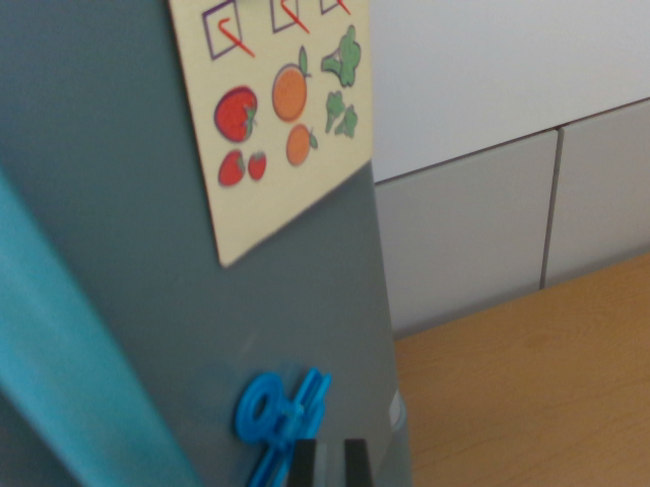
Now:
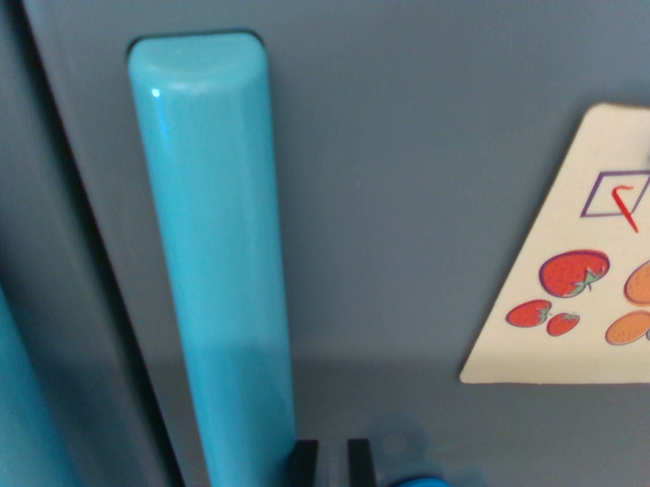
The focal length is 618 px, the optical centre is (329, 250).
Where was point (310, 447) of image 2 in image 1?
on the gripper
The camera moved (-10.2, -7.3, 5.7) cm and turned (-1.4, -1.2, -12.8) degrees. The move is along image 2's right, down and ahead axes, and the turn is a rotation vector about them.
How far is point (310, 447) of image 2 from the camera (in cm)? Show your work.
In image 1: it moves with the camera, so can't triangulate
Estimated depth ≈ 14.1 cm
